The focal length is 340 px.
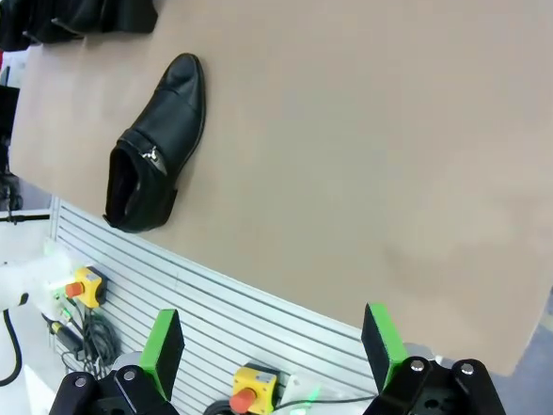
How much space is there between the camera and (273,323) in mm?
606

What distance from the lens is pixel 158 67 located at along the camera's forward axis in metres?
0.516

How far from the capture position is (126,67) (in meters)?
0.547

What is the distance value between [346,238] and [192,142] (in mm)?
252

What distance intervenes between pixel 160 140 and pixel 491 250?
44.4cm

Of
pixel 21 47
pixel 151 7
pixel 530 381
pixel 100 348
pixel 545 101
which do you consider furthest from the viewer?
pixel 530 381

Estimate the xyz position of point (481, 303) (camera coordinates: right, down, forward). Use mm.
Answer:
(247, 113, 349)

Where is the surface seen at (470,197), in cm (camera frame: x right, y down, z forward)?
(22.5, -1.3, 35.3)

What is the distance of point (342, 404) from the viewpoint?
0.527m

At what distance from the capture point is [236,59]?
0.460 meters

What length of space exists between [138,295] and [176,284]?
0.423 ft

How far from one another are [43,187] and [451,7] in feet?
2.802

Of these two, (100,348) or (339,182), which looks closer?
(339,182)

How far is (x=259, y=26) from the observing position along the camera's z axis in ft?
1.456

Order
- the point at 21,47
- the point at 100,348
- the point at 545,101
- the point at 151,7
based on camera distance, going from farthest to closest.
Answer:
the point at 100,348
the point at 21,47
the point at 151,7
the point at 545,101

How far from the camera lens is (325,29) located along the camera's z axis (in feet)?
1.336

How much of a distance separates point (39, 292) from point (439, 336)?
89.1 centimetres

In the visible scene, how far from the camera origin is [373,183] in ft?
1.303

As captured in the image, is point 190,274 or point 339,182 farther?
point 190,274

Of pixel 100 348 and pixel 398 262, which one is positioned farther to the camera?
pixel 100 348

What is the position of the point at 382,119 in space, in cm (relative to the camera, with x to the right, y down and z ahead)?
(12.7, -10.5, 38.9)

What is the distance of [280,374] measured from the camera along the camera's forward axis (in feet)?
1.977

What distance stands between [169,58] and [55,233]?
2.238ft
